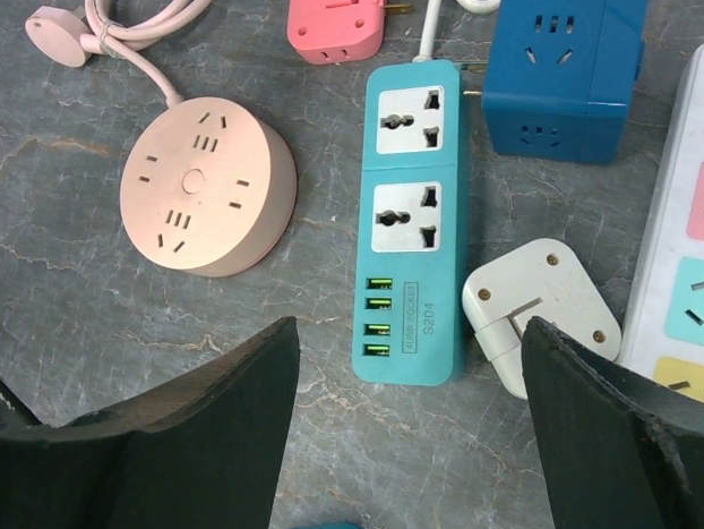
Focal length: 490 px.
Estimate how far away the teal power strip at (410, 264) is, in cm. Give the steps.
True size ≈ 15.7 cm
Edges: (406, 384), (417, 62)
Size in pixels = √((417 - 406)² + (384 - 62)²) = 322 px
Depth = focal length · true size / size in pixels = 490 · 15.7 / 322 = 23.9 cm
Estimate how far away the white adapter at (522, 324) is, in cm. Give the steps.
True size ≈ 5.8 cm
Edges: (480, 346), (596, 288)
Size in pixels = √((596 - 480)² + (346 - 288)²) = 130 px
Depth = focal length · true size / size in pixels = 490 · 5.8 / 130 = 21.9 cm
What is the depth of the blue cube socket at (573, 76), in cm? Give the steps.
True size ≈ 5.7 cm
Edges: (488, 70), (634, 81)
Size in pixels = √((634 - 488)² + (81 - 70)²) = 146 px
Depth = focal length · true size / size in pixels = 490 · 5.7 / 146 = 19.1 cm
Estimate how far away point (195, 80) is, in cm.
31.9
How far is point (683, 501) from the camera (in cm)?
6.0
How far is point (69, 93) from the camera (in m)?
0.348
